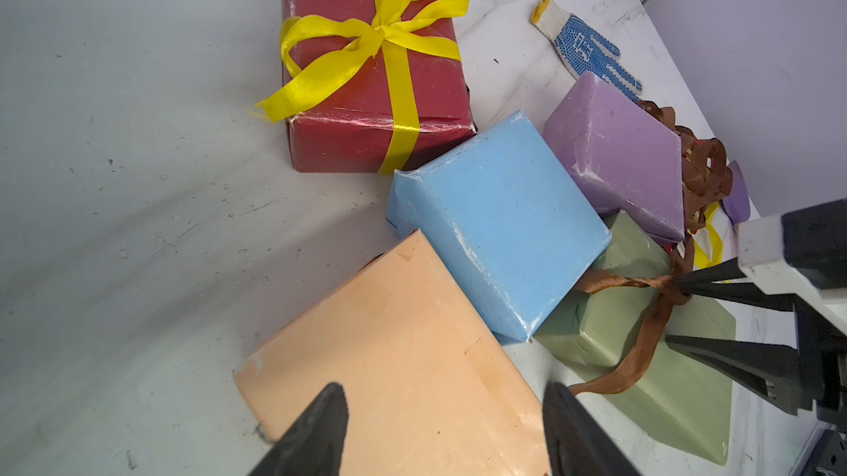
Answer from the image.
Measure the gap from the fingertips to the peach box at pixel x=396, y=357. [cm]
10.1 cm.
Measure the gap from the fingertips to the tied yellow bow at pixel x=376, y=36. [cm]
22.2 cm.
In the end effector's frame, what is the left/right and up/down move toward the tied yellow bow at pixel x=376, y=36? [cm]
5.2 cm left / 9.3 cm up.
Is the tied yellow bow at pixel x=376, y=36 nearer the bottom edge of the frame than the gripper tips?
No.
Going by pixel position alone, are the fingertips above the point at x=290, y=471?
Yes.
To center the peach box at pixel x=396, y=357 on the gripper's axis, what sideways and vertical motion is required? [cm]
3.2 cm left / 6.4 cm down.
